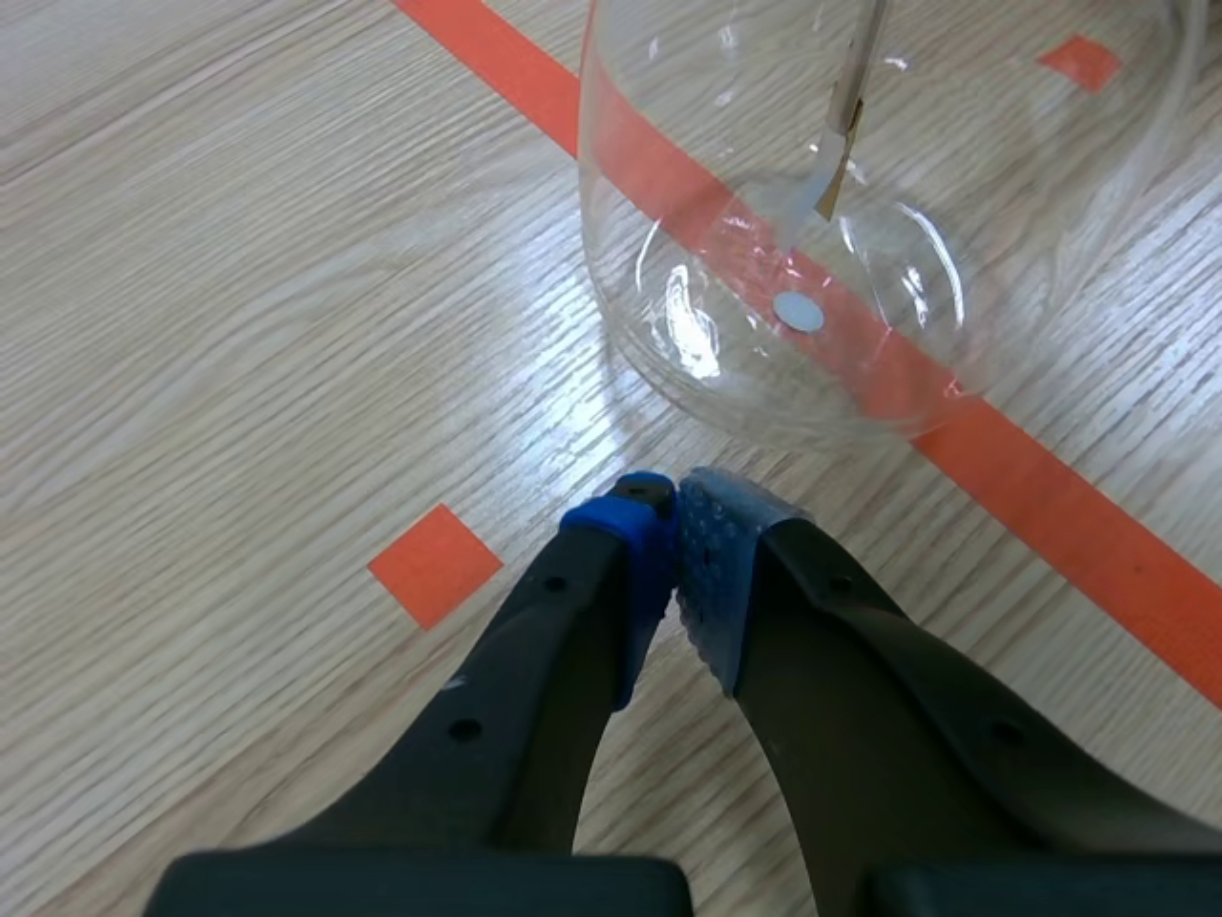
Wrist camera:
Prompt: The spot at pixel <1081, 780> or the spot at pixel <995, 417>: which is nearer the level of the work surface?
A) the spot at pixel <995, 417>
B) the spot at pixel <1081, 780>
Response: A

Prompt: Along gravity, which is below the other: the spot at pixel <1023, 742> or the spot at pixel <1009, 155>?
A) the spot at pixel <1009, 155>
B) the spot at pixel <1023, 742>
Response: A

